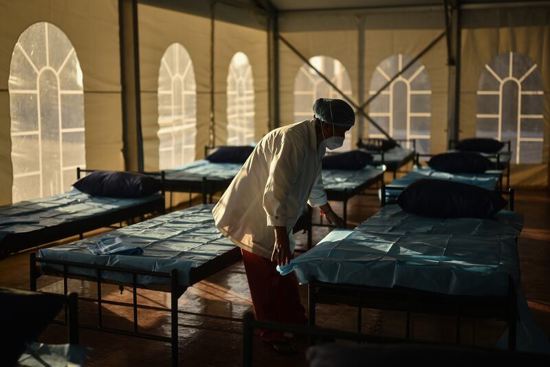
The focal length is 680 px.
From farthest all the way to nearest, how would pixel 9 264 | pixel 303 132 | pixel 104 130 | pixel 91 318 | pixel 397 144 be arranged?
pixel 397 144
pixel 104 130
pixel 9 264
pixel 91 318
pixel 303 132

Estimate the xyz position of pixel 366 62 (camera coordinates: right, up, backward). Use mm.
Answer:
(1237, 1626, -9133)

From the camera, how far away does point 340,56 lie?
9289 mm

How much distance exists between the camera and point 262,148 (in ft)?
10.3

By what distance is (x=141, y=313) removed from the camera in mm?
3842

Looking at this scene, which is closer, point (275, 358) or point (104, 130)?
point (275, 358)

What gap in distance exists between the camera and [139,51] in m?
6.59

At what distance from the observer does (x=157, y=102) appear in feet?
22.7

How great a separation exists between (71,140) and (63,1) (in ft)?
3.79

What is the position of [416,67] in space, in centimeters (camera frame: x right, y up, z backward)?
(187, 155, -899)

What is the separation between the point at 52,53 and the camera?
5523 millimetres

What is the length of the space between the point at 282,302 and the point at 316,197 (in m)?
0.55

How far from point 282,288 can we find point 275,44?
6683 millimetres

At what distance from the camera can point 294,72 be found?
9500mm

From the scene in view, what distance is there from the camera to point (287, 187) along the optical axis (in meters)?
2.89

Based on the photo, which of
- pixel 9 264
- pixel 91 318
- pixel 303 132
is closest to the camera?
pixel 303 132

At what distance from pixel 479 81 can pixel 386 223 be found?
5.43 meters

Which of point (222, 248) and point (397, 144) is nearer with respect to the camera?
point (222, 248)

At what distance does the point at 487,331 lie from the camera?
354cm

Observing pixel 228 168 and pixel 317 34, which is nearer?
pixel 228 168

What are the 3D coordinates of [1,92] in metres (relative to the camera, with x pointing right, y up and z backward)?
(-1.99, 0.66, -4.94)

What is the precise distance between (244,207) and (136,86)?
3.51 meters

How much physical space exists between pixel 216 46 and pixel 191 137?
3.96 feet
